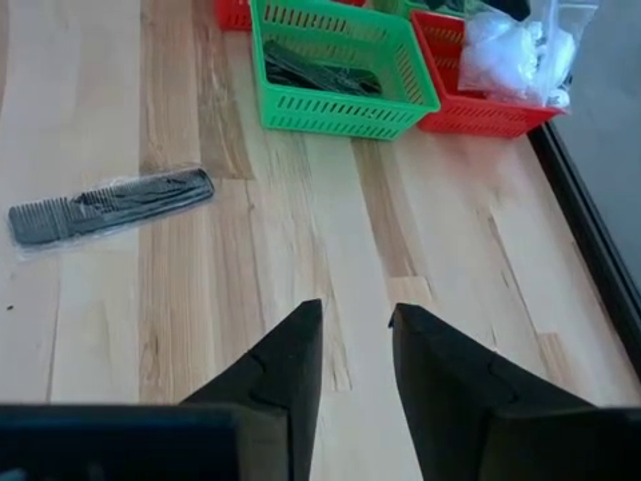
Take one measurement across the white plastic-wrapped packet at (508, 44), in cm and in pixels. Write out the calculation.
Real size ≈ 10.5 cm
Edges: (465, 38), (576, 54)
Apparent size = √((576 - 465)² + (54 - 38)²) = 112 px
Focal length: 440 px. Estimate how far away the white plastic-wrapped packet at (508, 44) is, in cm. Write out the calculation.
Depth = focal length · real size / apparent size = 440 · 10.5 / 112 = 41.2 cm
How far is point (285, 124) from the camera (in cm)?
36.0
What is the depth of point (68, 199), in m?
0.280
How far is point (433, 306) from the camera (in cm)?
33.9
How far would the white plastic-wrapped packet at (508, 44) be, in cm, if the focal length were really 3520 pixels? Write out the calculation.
Depth = focal length · real size / apparent size = 3520 · 10.5 / 112 = 330.0 cm
